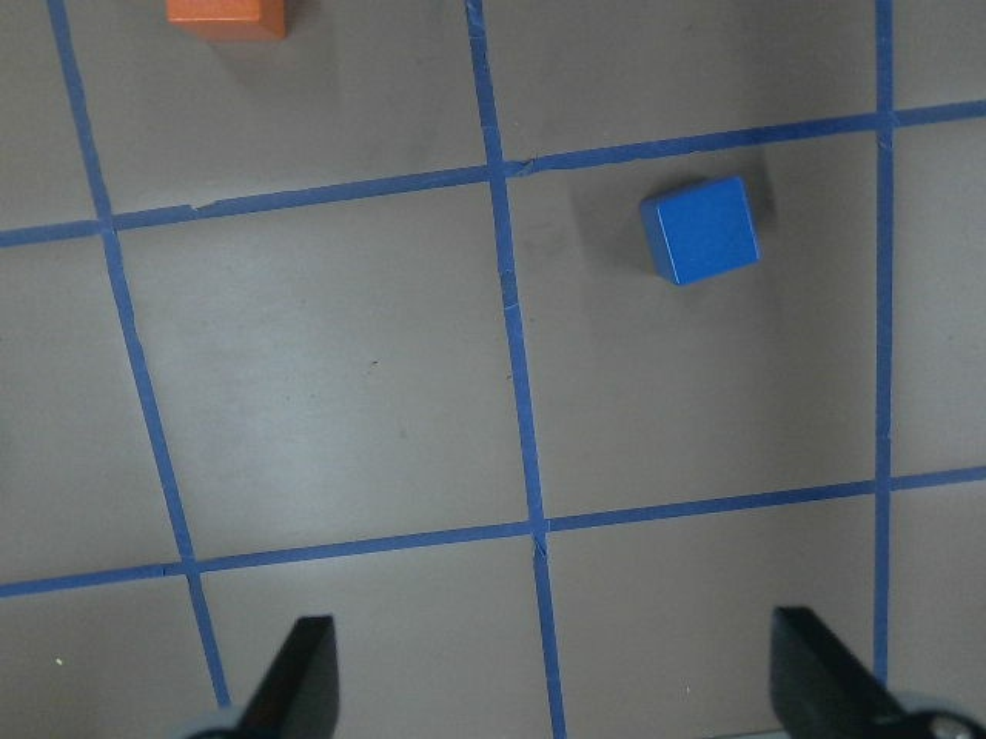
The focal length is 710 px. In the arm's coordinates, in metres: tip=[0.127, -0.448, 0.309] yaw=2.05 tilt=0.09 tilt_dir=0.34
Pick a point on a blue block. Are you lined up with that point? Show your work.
Blue block: at (700, 227)
Spot straight below the gripper: (521, 373)
Gap right in the picture ≈ 0.099 m
Gap up in the picture ≈ 0.091 m
Picture right, in the arm's axes = (cos(yaw), sin(yaw)) = (cos(2.05), sin(2.05)) = (-0.461, 0.887)
Picture up, in the arm's axes = (-sin(yaw), cos(yaw)) = (-0.887, -0.461)
Move = gap right × picture right + gap up × picture up = 0.099 × (-0.461, 0.887) + 0.091 × (-0.887, -0.461) = (-0.126, 0.046) m
Target = tip + move = (0.127, -0.448) + (-0.126, 0.046) = (0.001, -0.402) m
Distance to move = √((-0.126)² + 0.046²) = 0.134 m
Lined up (within 0.02 m)? 0.134 ≥ 0.02, so no
